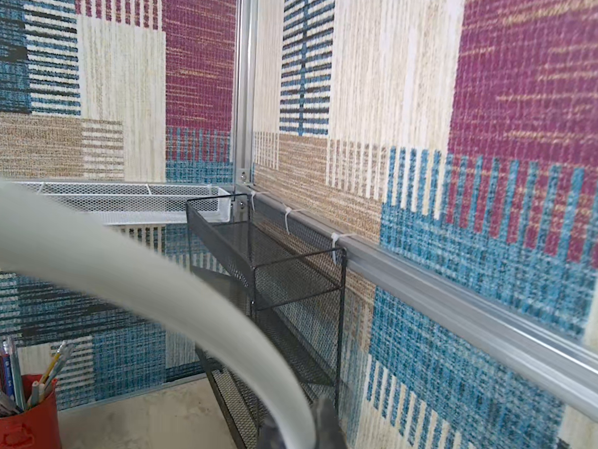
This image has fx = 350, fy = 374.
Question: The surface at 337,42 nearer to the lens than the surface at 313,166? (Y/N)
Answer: Y

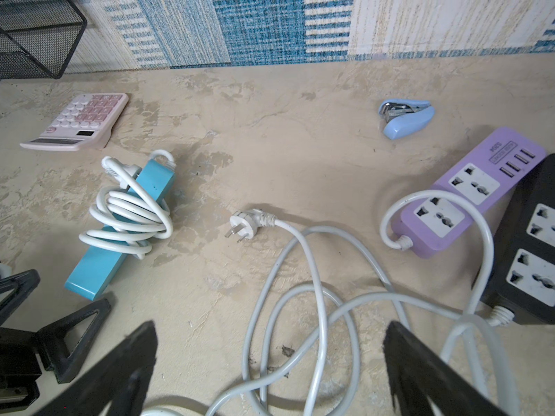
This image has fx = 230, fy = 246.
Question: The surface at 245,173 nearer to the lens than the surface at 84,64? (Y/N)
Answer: Y

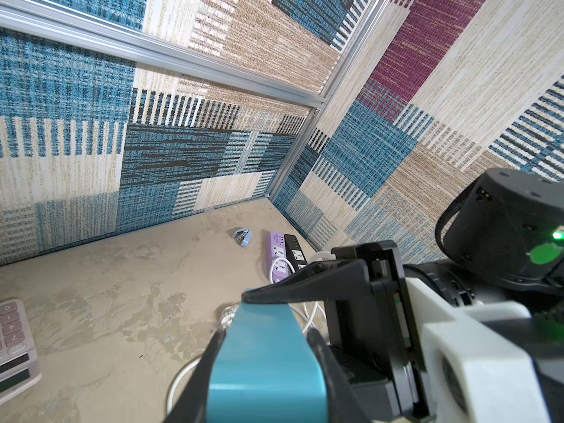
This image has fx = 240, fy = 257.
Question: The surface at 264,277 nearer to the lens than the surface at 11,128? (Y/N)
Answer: N

